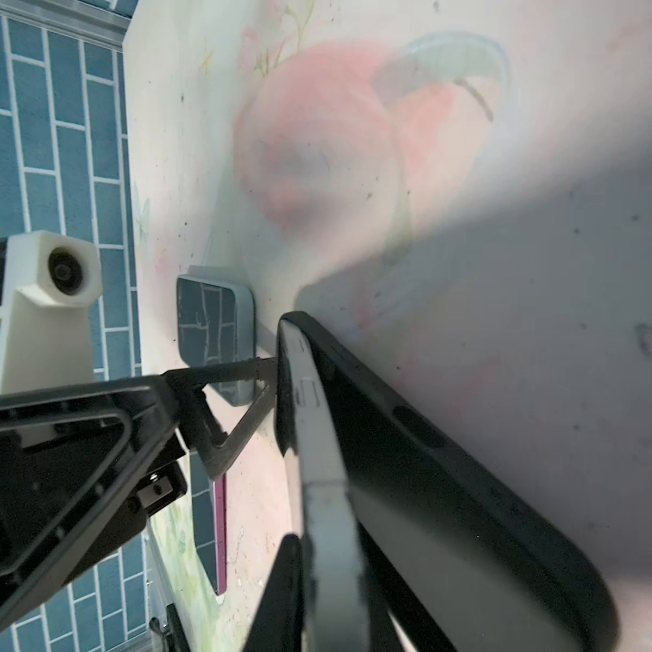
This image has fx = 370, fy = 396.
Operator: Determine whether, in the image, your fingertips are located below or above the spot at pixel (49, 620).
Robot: above
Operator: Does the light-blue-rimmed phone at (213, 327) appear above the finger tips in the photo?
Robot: yes
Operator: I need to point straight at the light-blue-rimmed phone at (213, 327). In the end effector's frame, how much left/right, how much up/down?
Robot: 72 mm to the left, 23 mm down
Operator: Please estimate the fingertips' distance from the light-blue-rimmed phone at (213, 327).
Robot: 192 mm
